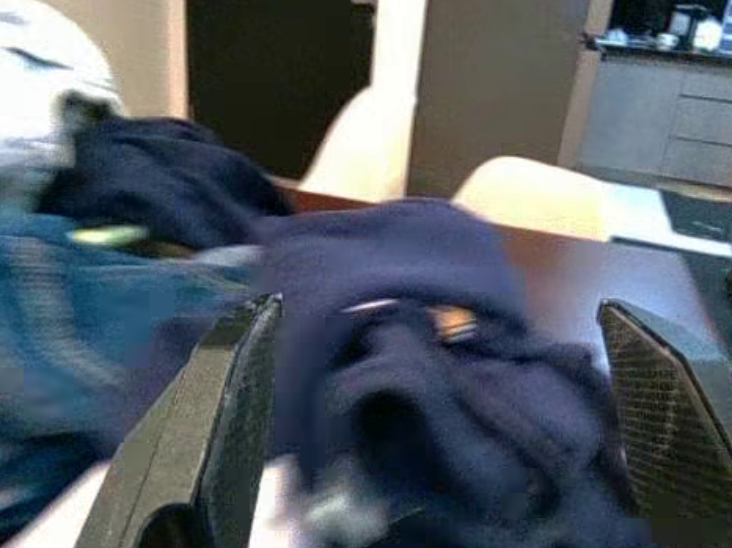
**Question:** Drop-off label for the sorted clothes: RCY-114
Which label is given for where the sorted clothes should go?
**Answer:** RCY-114

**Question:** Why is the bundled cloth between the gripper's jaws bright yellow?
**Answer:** It isn't bright yellow; the cloth between the jaws is dark navy.

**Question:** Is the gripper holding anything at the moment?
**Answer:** It doesn't appear to be gripping anything; its jaws are open wide around some dark cloth.

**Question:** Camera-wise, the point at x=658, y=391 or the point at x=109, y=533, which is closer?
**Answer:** the point at x=109, y=533

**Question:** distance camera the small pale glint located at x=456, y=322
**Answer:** 8.5 inches

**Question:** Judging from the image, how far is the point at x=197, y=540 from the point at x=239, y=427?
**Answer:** 0.6 inches

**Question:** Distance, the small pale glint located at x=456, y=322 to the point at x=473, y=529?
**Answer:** 2.7 inches

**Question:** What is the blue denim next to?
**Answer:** Dark navy cloth

